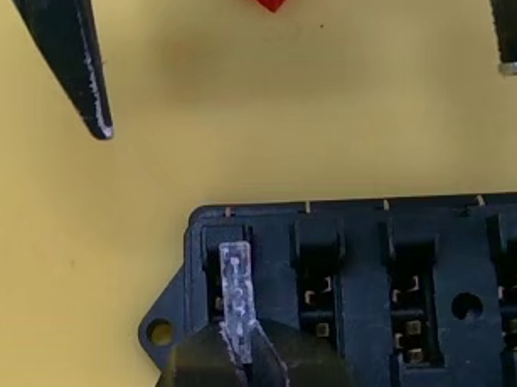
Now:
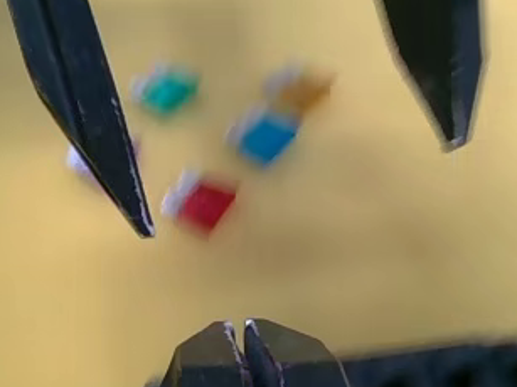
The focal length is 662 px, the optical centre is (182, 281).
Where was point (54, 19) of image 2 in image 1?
moved
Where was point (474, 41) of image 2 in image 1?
moved
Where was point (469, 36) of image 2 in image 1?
moved
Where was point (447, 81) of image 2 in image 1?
moved
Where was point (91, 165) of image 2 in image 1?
moved
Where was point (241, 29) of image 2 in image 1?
out of view
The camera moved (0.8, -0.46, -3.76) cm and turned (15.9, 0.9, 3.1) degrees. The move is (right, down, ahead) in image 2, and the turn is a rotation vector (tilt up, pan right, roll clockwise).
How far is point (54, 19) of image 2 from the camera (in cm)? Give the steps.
Match in image 1: it moved, so can't triangulate
Estimated depth ≈ 12.7 cm
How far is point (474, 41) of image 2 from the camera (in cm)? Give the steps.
Match in image 1: it moved, so can't triangulate
Estimated depth ≈ 14.2 cm
